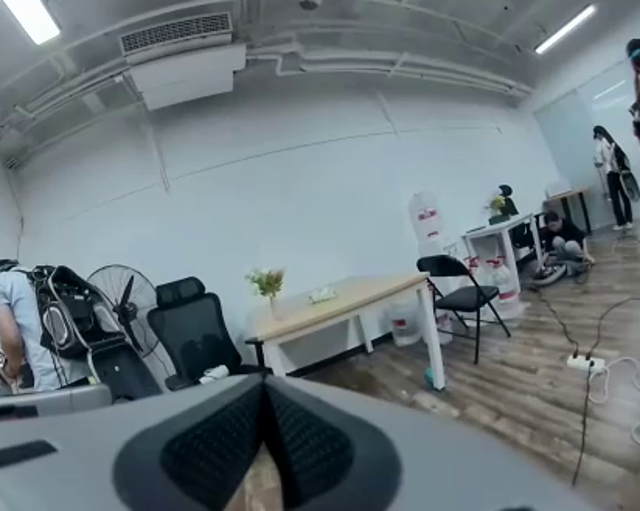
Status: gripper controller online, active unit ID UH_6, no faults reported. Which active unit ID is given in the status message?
The active unit ID is UH_6.

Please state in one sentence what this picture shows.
The picture shows a white-walled office room with tables, chairs and several people, seen from behind a grey and black gripper.

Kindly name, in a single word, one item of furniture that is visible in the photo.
Chair

Depth estimate for point x=446, y=336, please. Use cm. No need to be exact. Format: JSON
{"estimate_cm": 185}

How long would a straight line from the point @ x=322, y=294 to point x=289, y=135 be? Use cm. No need to be exact. Format: JSON
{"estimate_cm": 166}

Point x=427, y=325 is how far from point x=151, y=289? Use cm. No need to be exact. Format: JSON
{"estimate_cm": 186}

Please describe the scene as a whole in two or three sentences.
The scene is an indoor workspace with white walls, a wood-look floor and exposed pipes along the ceiling. A light wooden table holding a small plant stands near the wall, with a black office chair and a black folding chair beside it. People are present on both sides of the room, and cables run across the floor at the right.

